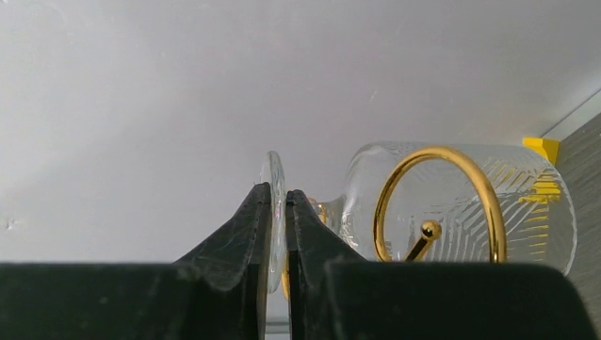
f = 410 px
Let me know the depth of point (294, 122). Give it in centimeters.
It's roughly 40.9 centimeters from the lens.
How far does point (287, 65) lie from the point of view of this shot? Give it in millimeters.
Depth: 348 millimeters.
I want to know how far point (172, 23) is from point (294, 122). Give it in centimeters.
Somewhere around 15.5 centimeters.
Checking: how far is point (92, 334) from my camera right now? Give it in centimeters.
About 3.1 centimeters.
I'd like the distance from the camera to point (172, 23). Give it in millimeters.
I'd say 299 millimeters.
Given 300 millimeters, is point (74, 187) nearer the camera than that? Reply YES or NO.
NO.
